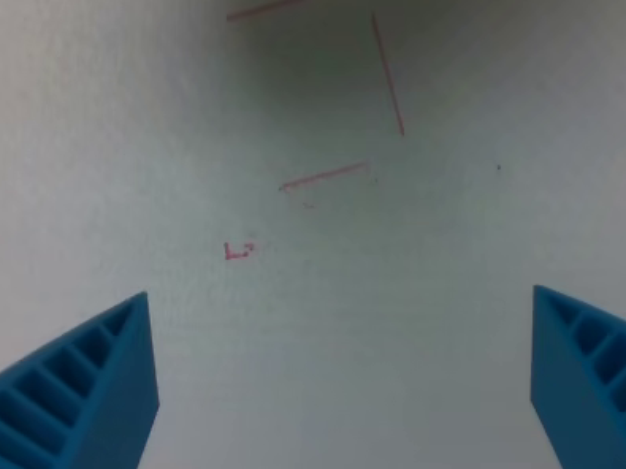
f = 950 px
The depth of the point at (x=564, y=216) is forty-three centimetres.
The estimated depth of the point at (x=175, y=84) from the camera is forty centimetres.
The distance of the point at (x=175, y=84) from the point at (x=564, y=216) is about eighteen centimetres.
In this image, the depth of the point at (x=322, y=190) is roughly forty-two centimetres.
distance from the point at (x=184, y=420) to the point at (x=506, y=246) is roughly eighteen centimetres
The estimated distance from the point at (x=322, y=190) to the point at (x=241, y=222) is four centimetres.
